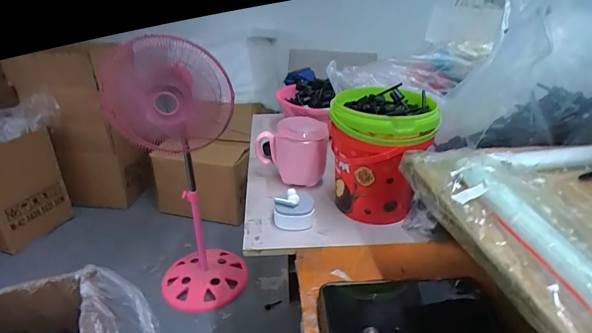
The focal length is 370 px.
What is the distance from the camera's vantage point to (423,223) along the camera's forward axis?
48.6 cm

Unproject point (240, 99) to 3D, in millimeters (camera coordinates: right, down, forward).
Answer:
(-236, -285, 1575)

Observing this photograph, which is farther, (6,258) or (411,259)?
(6,258)

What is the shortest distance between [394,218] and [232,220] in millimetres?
1224

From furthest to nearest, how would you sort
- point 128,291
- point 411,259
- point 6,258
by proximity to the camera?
point 6,258 → point 128,291 → point 411,259

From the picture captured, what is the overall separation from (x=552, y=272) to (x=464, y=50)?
0.638 meters

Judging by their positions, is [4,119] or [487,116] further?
[4,119]

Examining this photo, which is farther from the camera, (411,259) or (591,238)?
(411,259)

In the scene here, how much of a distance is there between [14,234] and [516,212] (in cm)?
183.5

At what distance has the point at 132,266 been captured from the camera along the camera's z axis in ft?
4.738

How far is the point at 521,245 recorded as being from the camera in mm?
235

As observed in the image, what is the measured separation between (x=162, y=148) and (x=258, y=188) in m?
0.587

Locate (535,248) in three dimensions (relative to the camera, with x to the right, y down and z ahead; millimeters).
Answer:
(146, 50, 228)

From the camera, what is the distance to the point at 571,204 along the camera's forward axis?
0.922 ft

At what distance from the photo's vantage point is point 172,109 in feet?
3.190

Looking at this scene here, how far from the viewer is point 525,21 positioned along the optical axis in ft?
1.597

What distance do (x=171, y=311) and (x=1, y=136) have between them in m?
1.060

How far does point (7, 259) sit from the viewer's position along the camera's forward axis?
1.513 meters

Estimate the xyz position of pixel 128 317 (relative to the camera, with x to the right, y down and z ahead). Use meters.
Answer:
(-0.362, 0.326, 0.804)

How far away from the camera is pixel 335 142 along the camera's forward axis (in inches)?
19.24

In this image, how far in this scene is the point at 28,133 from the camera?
1570mm

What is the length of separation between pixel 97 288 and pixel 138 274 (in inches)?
27.06

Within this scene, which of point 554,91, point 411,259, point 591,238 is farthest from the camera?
point 554,91
